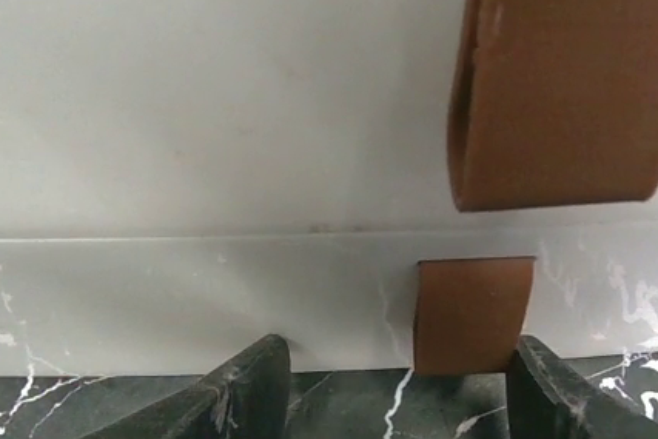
Operator: Which of the lowest brown handle at 473,315 or the larger brown handle at 583,48 would a ball rolled straight from the camera at constant speed hit first, if aimed at each in turn?
Robot: The larger brown handle.
Operator: Picture a shutter sliding up over the image from the bottom. Which gets covered first: the lowest brown handle at 473,315 or the larger brown handle at 583,48?
Robot: The lowest brown handle.
Operator: In a nearest-first ordering of the larger brown handle at 583,48 and the lowest brown handle at 473,315 by distance from the camera, would placing the lowest brown handle at 473,315 first be correct or wrong?
Robot: Wrong.
Operator: Would cropping away the left half of this picture keep the lowest brown handle at 473,315 in view?
Robot: Yes.
